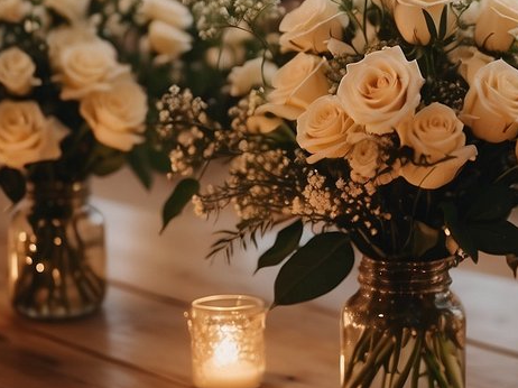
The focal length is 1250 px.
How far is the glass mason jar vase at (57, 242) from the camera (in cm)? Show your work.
Edge pixels: (57, 180), (57, 322)
Actual size ≈ 23.2 cm
Apparent size = 322 − 180 = 142 px
Depth = focal length × actual size / apparent size = 1250 × 23.2 / 142 = 204.2 cm
